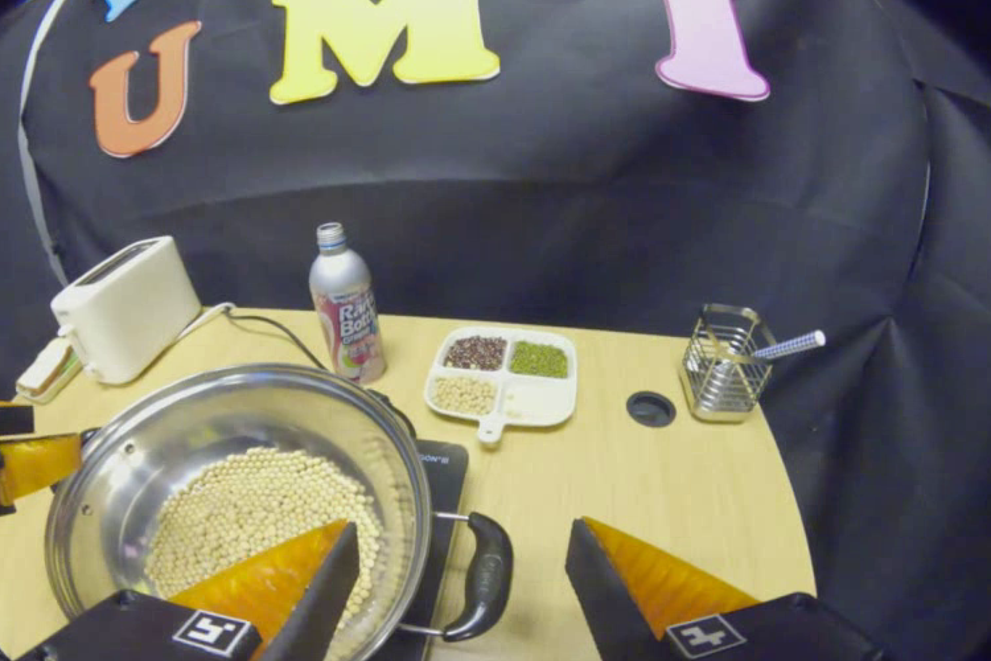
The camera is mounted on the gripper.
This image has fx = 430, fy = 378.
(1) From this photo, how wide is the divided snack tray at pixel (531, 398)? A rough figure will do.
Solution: 16 centimetres.
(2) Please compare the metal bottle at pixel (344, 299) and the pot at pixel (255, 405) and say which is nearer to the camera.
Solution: The pot.
